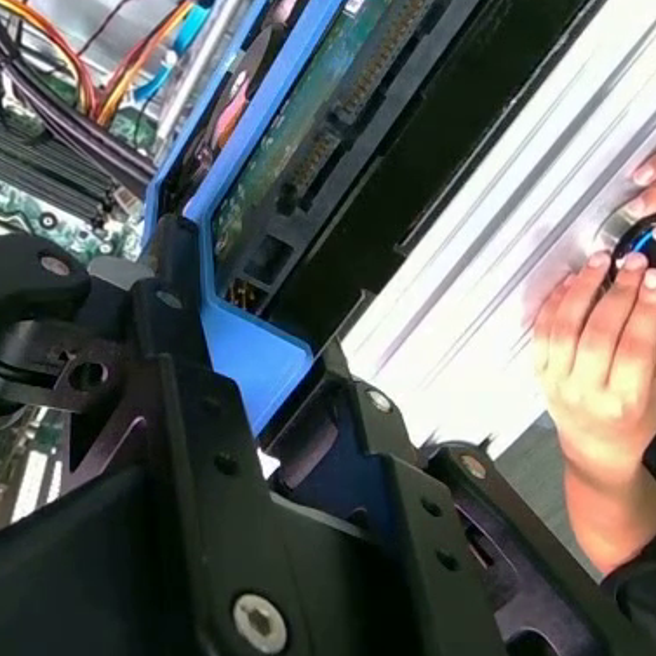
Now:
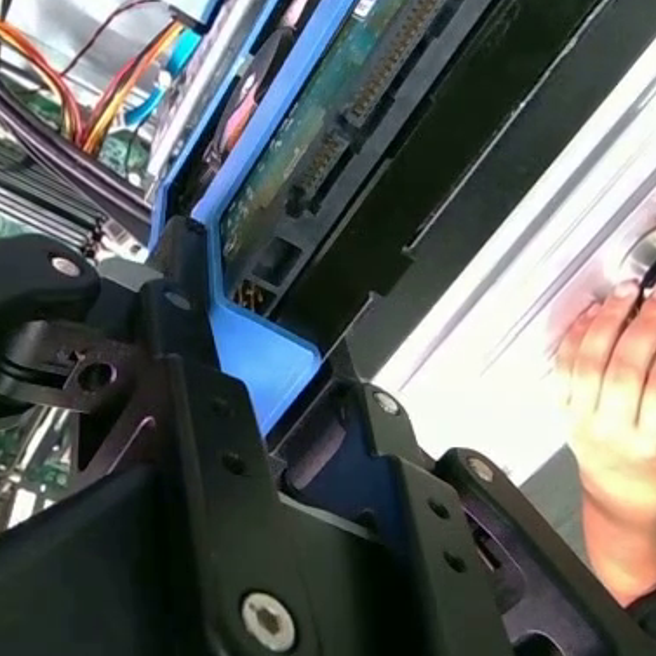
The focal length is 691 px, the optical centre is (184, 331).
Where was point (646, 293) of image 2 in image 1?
[618, 263]
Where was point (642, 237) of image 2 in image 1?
[614, 211]
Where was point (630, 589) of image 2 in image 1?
[611, 557]
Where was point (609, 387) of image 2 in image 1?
[583, 352]
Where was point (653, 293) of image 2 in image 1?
[624, 264]
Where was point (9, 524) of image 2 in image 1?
[23, 481]
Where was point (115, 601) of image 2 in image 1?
on the gripper
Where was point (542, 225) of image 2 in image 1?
[520, 200]
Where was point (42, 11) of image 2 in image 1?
out of view
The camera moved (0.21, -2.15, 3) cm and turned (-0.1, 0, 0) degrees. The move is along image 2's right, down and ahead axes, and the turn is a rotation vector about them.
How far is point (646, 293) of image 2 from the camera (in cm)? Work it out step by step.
In image 1: (618, 263)
Lens distortion: small
Corrected for the turn = (618, 263) rotated by (0.1, 0, 0) degrees = (618, 262)
Parallax in y = 262 - 293 = -31 px
Pixels from centre = 262 - 331 = -69 px
Depth = (focal length × move down - pixels from centre × move ahead) / parallax = (691 × (-2.15) - (-69) × 3) / (-31) = (-1485.65 - (-207)) / (-31) = -1278.65 / (-31) = 41.2 cm
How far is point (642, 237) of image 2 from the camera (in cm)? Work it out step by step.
In image 1: (614, 211)
Lens distortion: small
Corrected for the turn = (614, 211) rotated by (0.1, 0, 0) degrees = (614, 210)
Parallax in x = 614 - 642 = -28 px
Pixels from centre = 614 - 184 = 430 px
Depth = (focal length × move right - pixels from centre × move ahead) / parallax = (691 × 0.21 - 430 × 3) / (-28) = (145.11 - 1290) / (-28) = -1144.89 / (-28) = 40.9 cm
